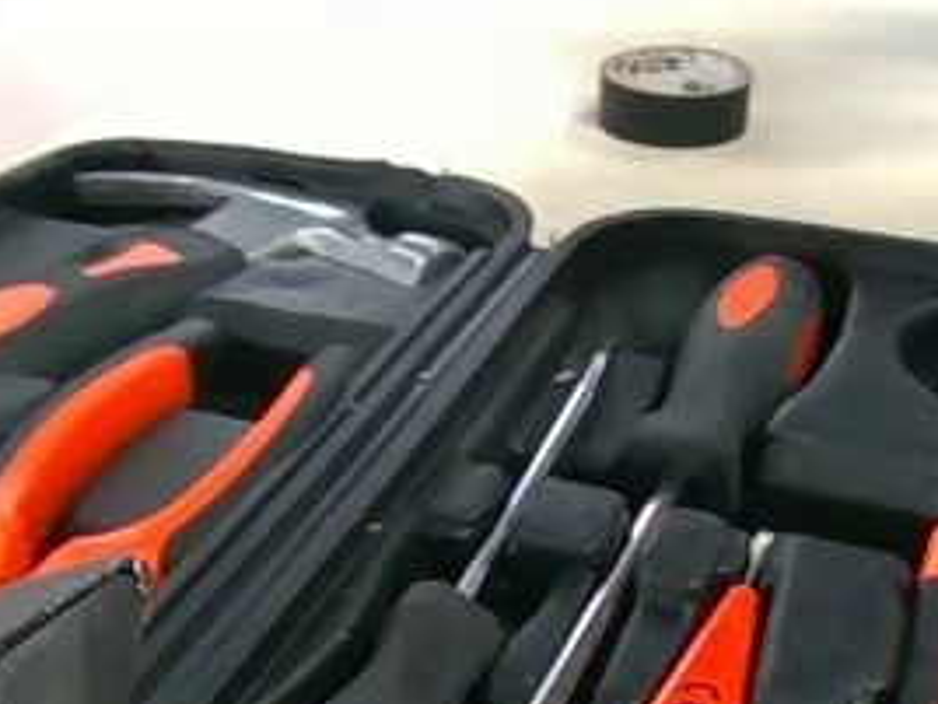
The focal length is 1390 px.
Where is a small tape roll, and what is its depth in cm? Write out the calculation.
Location: (670, 96)
Opposite edges: (600, 96), (747, 96)
Size in the image = 747 - 600 = 147 px
Actual size ≈ 4.7 cm
Depth = focal length · actual size / size in the image = 1390 · 4.7 / 147 = 44.4 cm
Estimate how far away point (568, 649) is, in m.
0.21
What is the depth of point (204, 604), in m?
0.21
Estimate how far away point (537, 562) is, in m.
0.23
